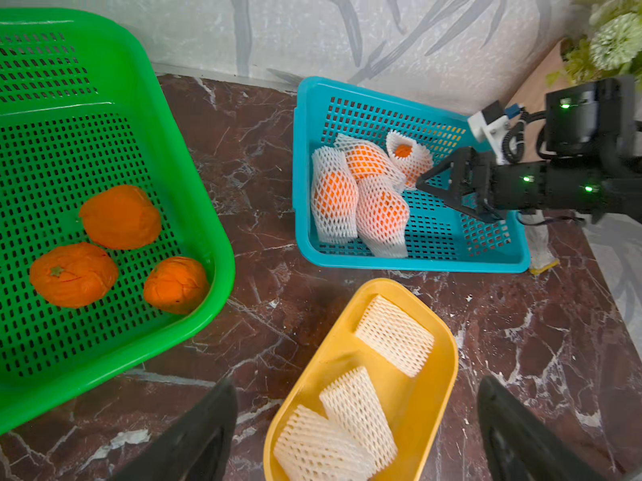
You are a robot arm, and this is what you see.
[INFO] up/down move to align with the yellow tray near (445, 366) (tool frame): Down: 21.4 cm
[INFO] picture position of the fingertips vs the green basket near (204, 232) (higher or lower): Lower
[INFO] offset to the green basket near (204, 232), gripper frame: Left: 15.5 cm, then down: 3.2 cm, then forward: 19.0 cm
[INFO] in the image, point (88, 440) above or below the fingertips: Below
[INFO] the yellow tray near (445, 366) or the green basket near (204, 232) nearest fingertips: The green basket
